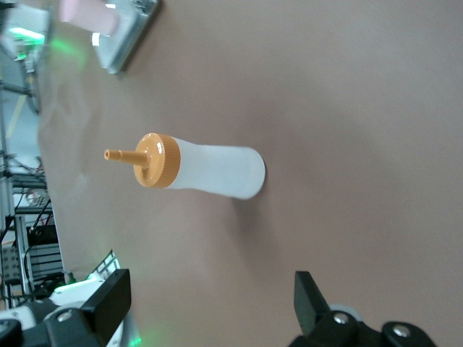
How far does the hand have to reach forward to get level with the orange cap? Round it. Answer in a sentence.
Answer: In the gripper's forward direction, the gap from the tips to the orange cap measures 0.10 m.
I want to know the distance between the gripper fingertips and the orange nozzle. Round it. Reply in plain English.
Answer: Straight-line range from the fingertips to the orange nozzle: 0.15 m.
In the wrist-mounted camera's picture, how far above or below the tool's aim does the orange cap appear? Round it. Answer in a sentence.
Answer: For the arm to point straight at the orange cap, its up/down shift in the gripper's own frame is 0.06 m up.
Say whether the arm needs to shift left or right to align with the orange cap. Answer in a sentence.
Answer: With the gripper as reference, the orange cap sits to the left.
